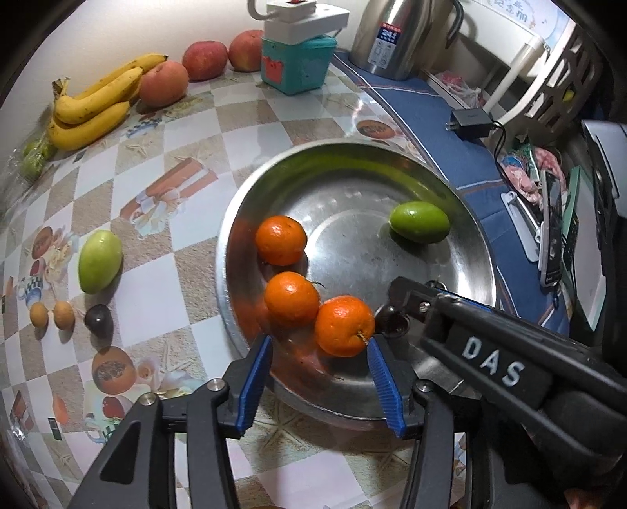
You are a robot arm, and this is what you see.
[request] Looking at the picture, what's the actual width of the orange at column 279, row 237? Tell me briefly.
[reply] Maybe 0.035 m.
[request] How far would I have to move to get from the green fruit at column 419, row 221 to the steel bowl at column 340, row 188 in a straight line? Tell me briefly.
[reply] It's about 0.078 m.
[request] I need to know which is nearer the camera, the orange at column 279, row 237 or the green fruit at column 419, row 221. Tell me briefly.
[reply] The orange is nearer.
